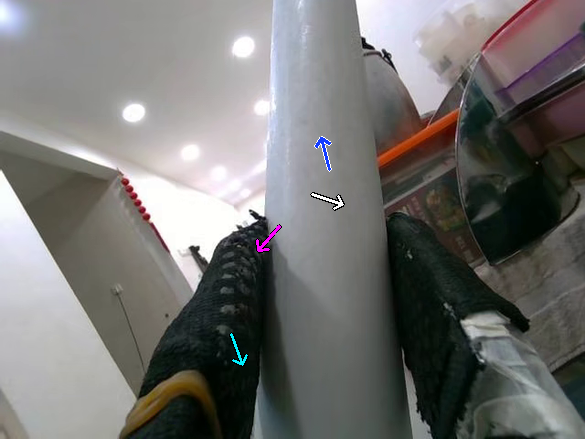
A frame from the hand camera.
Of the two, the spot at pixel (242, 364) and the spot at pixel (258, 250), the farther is the spot at pixel (258, 250).
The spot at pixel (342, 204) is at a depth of 3in.
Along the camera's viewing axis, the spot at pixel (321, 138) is 4in out.
